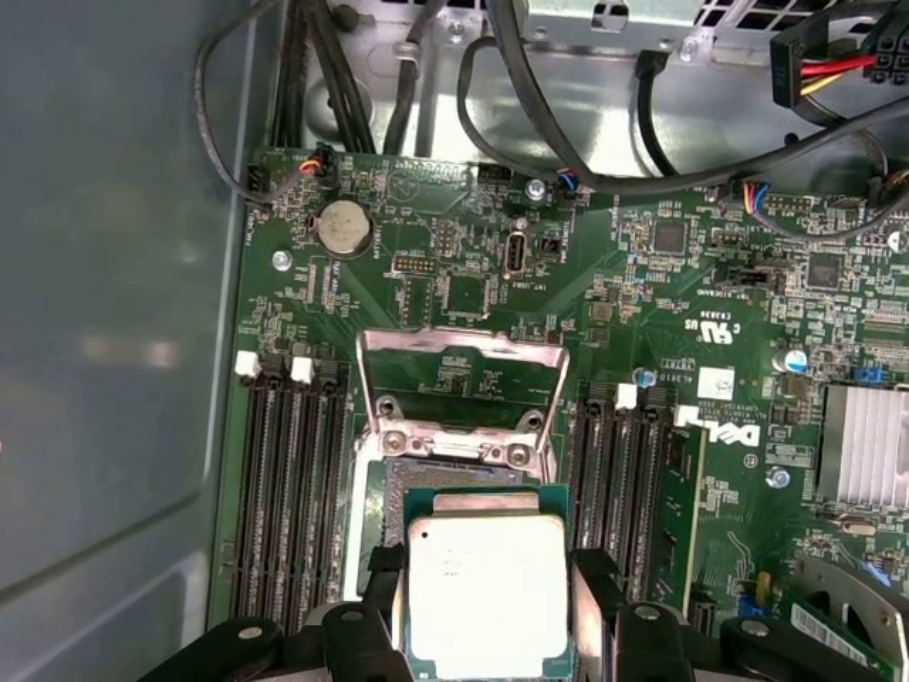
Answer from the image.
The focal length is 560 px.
What is the camera-relative position of the coin battery, in inches, with the axes x right, y down, z forward? (-1.7, -1.8, 8.3)
